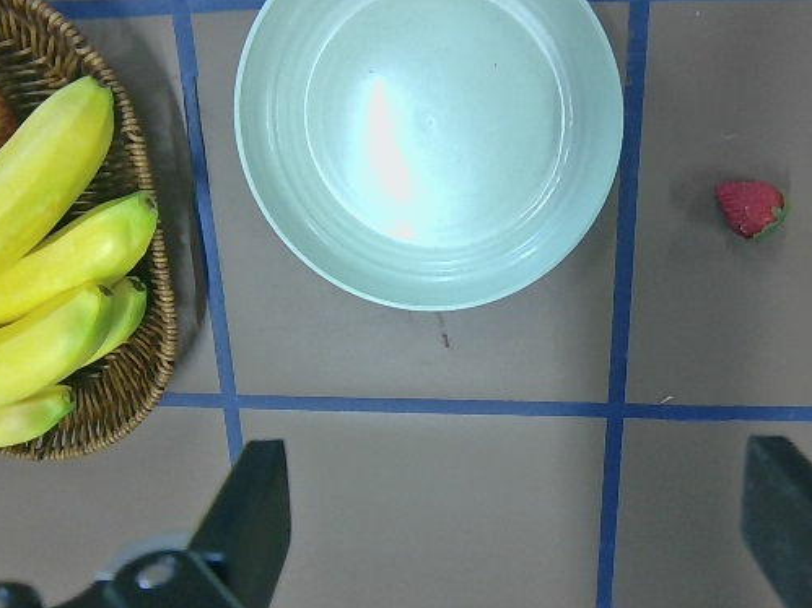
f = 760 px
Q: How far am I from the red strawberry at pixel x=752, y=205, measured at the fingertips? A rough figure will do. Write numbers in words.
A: twenty-seven centimetres
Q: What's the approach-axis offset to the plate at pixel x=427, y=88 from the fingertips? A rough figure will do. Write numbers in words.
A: twenty-six centimetres
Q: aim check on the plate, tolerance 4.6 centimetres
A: no
